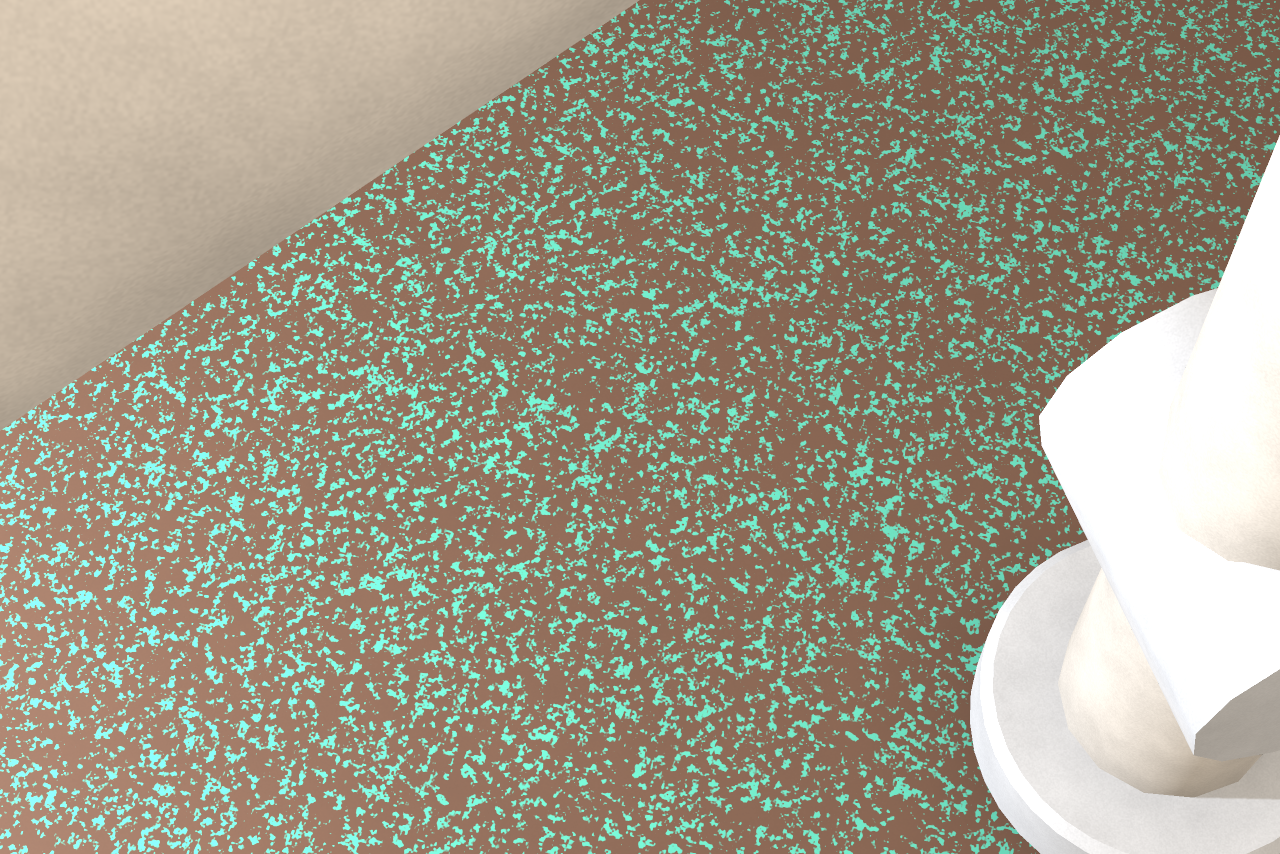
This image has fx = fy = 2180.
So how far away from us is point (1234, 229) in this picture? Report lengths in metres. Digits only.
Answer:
0.908
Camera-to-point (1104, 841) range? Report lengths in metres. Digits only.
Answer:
0.746
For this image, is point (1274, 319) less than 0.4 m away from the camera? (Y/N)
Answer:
N
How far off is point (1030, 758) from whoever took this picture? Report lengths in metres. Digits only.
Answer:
0.760
